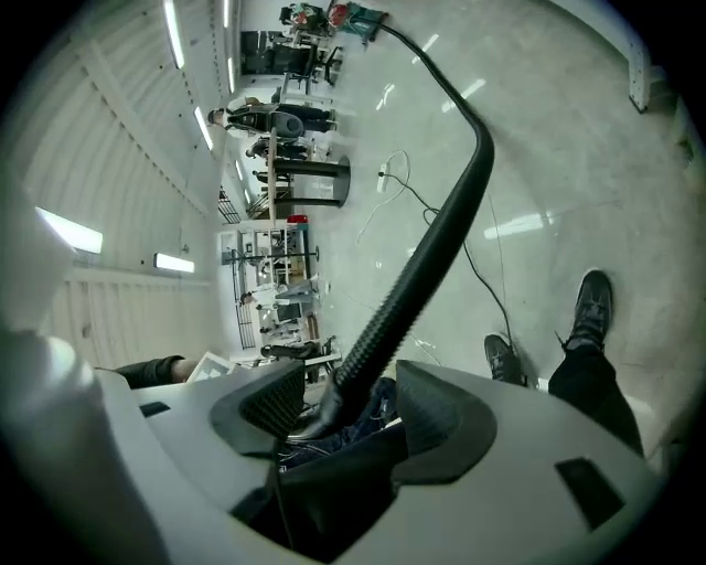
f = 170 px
Check: the surface at [370, 217] nearer than 2 meters to camera? Answer: yes
the depth at the surface at [404, 237]? Use m. Answer: 0.94 meters
Guess how far the surface at [357, 170] is from the lens. Use m. Answer: 1.37 meters
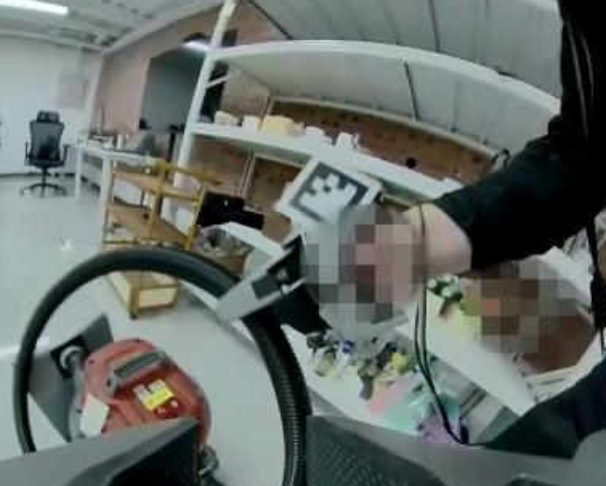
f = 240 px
Check: the surface at [460, 334] nearer than 0.7 meters to camera? Answer: no
the depth at the surface at [53, 279]? Use m. Answer: 1.01 meters
Guess how far the surface at [302, 182] is from the lens. Use m. Answer: 0.22 meters
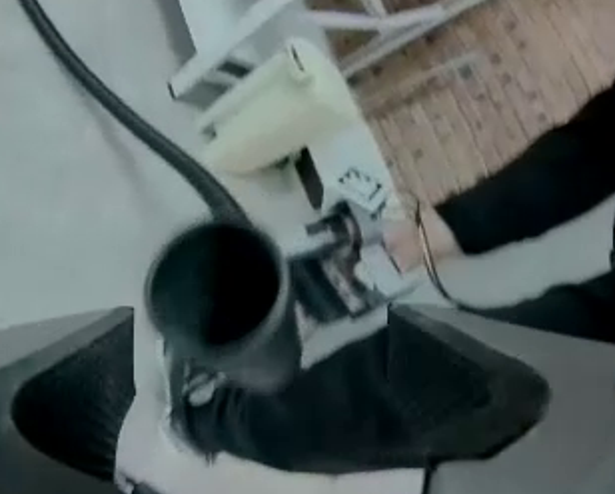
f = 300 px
Check: the surface at [326, 175] nearer than 0.74 meters to camera? Answer: no
the depth at the surface at [484, 1]? Use m. Answer: 0.86 meters
Guess how far the surface at [404, 57] is from the lens. Use m. Answer: 1.05 meters
